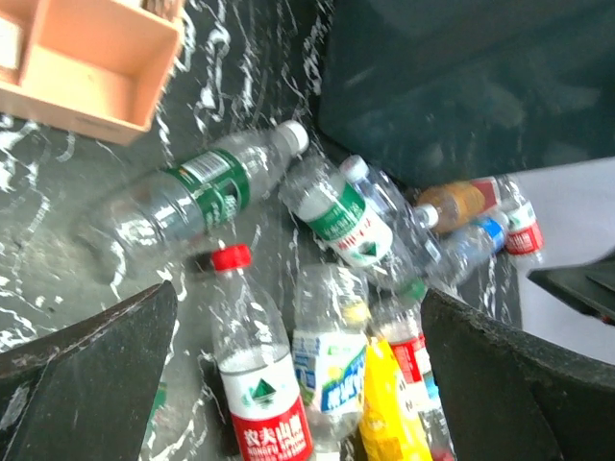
Say whether the spot at pixel column 101, row 396 is located less than 1 in from the camera that shot this. True or false?
Answer:
False.
Could you estimate how far the spot at pixel column 57, row 177 is from the camera? Use inches. A rough figure will do.
Answer:
12 in.
farther from camera: the spot at pixel column 97, row 292 than the spot at pixel column 204, row 145? True or false?
Answer:
False.
Let me know the depth of the spot at pixel column 146, row 122. Use inches. A rough figure will do.
Answer:
12 in.
